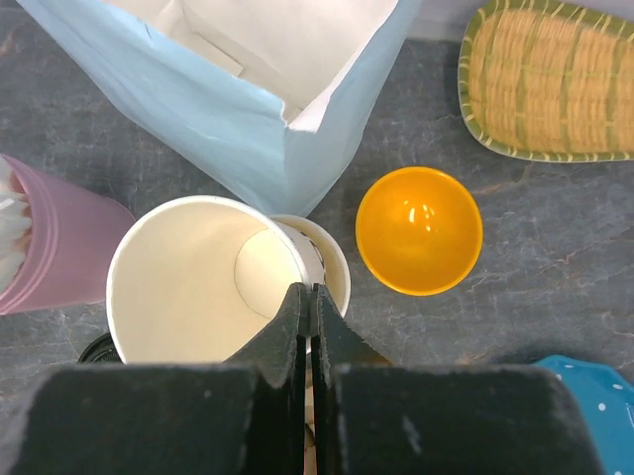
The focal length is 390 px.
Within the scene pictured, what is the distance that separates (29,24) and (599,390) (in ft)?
2.231

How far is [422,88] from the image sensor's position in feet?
1.341

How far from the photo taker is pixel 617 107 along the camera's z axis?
1.295 ft

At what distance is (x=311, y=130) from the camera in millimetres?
124

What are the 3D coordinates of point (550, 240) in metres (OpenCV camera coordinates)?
(0.244, 0.003, 0.399)

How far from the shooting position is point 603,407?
374 millimetres

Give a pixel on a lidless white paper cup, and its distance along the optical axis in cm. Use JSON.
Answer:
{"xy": [188, 282], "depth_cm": 19.5}

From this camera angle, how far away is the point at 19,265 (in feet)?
0.711

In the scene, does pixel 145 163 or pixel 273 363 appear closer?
pixel 273 363

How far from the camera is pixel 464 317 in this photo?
15.22 inches

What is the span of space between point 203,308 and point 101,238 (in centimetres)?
15.2

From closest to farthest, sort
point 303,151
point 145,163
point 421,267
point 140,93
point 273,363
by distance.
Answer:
1. point 273,363
2. point 303,151
3. point 140,93
4. point 421,267
5. point 145,163

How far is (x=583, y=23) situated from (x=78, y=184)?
1.760ft

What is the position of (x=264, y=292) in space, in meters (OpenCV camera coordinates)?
(-0.030, 0.031, 0.225)

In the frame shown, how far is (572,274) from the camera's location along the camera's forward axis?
0.397 meters

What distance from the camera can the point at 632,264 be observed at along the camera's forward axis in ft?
1.315

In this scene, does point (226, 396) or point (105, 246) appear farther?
point (105, 246)

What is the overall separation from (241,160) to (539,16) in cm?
38.0
